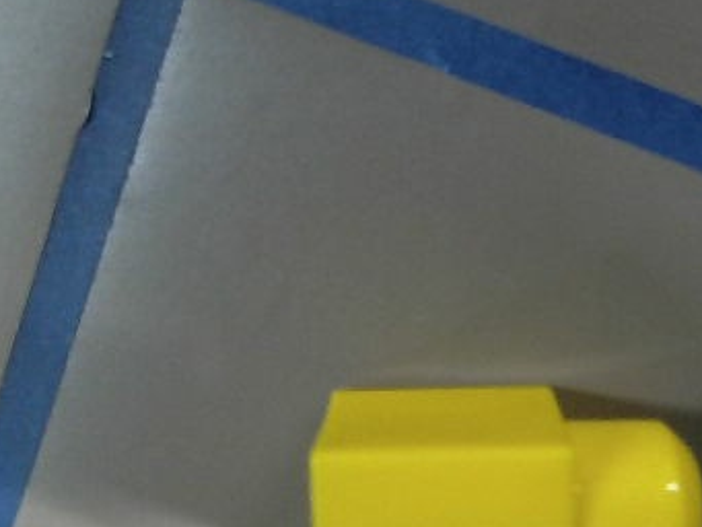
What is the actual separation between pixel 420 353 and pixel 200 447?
4.3 cm

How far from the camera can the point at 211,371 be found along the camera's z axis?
17.0 centimetres

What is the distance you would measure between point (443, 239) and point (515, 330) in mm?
20

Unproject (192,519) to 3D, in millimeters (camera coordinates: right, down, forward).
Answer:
(-28, 46, 175)

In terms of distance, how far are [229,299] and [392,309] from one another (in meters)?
0.028

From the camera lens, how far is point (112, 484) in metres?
0.177

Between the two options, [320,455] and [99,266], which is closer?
[320,455]

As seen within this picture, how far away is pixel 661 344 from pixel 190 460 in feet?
0.278

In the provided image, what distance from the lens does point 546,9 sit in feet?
0.495

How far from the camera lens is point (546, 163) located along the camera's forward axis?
155 millimetres

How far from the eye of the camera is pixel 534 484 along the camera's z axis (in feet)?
0.427

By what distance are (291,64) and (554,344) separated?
0.211ft

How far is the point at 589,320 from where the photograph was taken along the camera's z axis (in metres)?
0.158

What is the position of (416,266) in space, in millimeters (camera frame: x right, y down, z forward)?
(11, 1, 161)

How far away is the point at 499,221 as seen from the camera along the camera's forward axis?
158 millimetres

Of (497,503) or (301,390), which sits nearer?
(497,503)

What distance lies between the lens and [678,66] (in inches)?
5.86

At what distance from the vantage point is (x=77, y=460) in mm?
177

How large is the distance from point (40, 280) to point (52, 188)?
0.016 meters

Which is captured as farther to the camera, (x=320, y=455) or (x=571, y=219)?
(x=571, y=219)

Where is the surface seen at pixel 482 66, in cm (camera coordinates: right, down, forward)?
(2.1, -3.2, 15.4)
